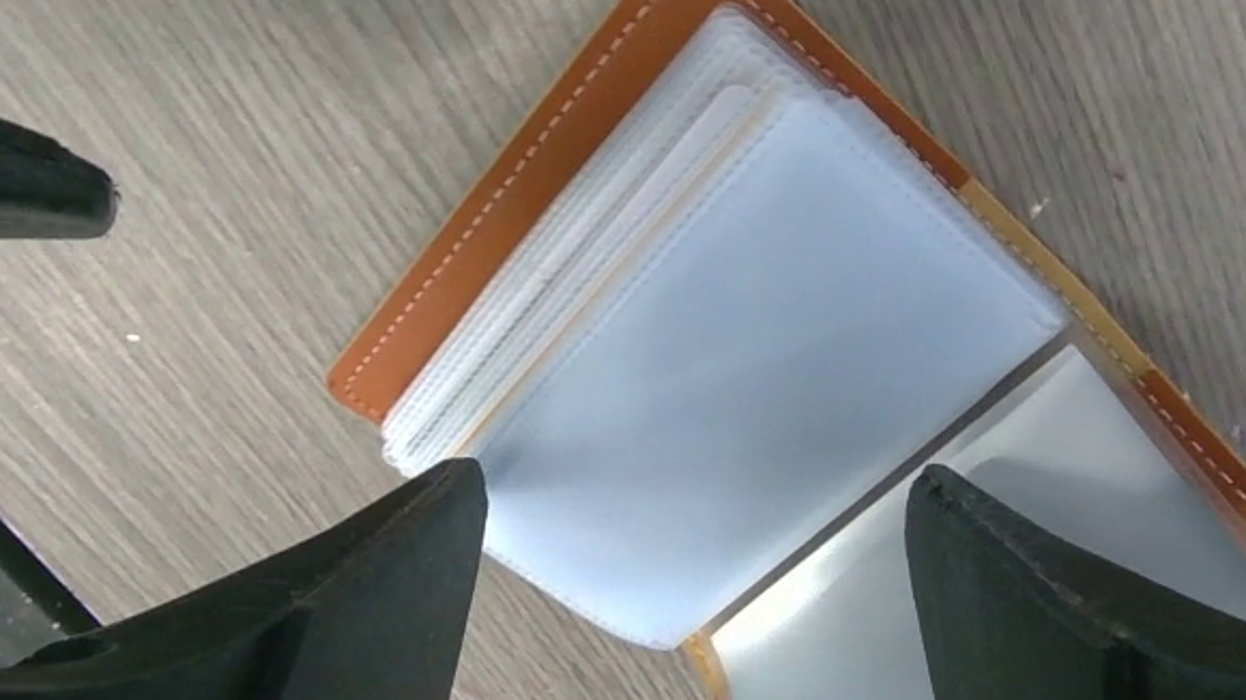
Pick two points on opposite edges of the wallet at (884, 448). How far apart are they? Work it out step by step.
Physical size ≈ 9.4 cm
Edge pixels: (666, 647), (1073, 277)
Size in pixels = sqrt((1073 - 666)^2 + (647 - 277)^2) = 550 px
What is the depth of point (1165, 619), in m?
0.083
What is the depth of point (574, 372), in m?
0.144
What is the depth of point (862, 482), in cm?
14.8
